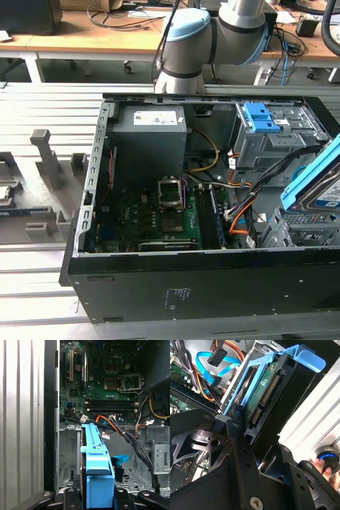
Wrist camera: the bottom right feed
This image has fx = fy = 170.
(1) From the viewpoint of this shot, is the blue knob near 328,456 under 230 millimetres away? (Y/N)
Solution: N
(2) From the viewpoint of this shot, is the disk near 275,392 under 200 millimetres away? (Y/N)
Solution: Y
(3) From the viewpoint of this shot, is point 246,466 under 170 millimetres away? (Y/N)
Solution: Y
